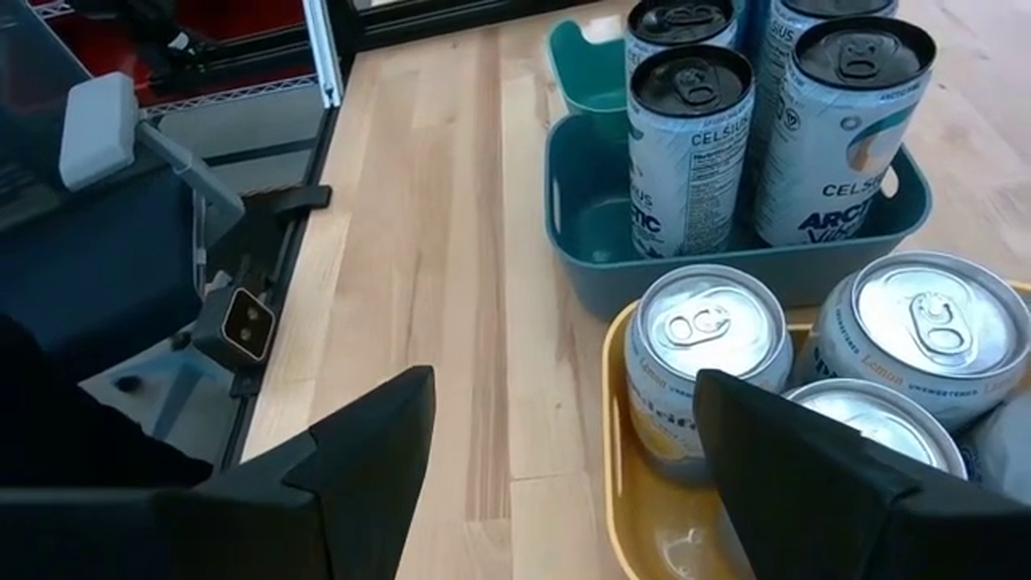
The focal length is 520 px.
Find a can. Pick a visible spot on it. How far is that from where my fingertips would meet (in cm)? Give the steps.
Where the fingertips would meet: at (567, 382), depth ~ 10.9 cm
Can: at (693, 91), depth ~ 23.5 cm
Ahead = object depth - fingertip depth = 23.5 - 10.9 = 12.6 cm
Right of the fingertips ~ 7.0 cm
Down from the fingertips ~ -11.0 cm
Distance = sqrt(ahead**2 + right**2 + down**2) = sqrt(12.6**2 + 7.0**2 + (-11.0)**2) = 18.1 cm
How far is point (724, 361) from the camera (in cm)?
19.3
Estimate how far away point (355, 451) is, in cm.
6.8
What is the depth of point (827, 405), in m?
0.177
